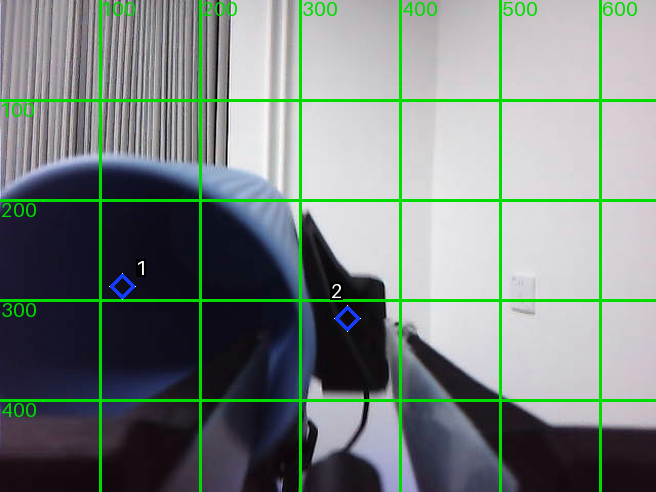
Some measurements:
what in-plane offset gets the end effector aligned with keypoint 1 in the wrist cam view left by 64 mm, up by 11 mm
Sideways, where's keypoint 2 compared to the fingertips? right by 5 mm
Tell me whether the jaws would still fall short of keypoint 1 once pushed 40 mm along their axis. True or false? false
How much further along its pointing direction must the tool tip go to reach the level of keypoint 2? 84 mm
